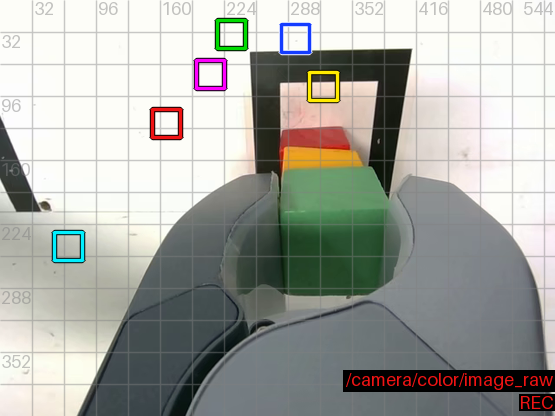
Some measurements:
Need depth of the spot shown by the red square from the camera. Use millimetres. 226 mm
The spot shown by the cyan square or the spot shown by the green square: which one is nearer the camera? the spot shown by the green square
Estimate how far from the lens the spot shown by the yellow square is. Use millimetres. 212 mm
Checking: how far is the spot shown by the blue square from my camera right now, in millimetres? 199 mm
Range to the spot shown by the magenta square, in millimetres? 210 mm
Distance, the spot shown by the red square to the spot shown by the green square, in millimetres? 71 mm
